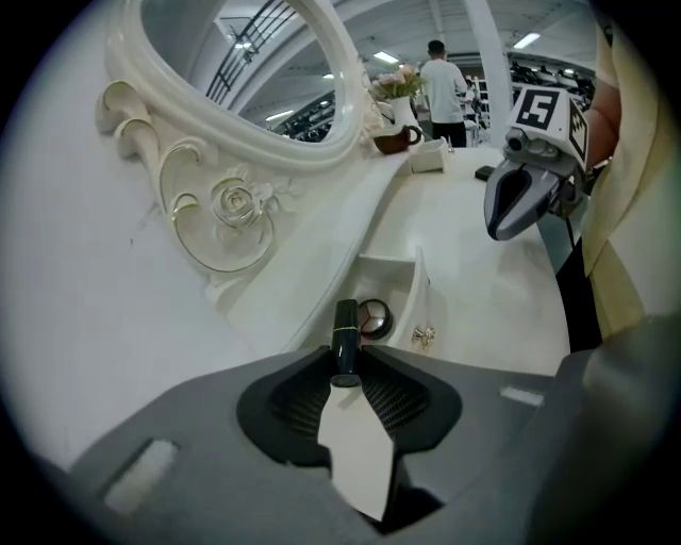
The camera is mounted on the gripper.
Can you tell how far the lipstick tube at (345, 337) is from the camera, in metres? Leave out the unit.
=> 0.113
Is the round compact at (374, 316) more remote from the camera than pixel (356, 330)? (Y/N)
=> Y.
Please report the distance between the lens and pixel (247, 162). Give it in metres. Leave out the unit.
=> 0.178
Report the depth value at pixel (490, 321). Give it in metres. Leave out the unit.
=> 0.151
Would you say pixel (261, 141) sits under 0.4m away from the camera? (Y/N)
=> Y.
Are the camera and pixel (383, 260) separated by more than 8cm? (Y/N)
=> Y.
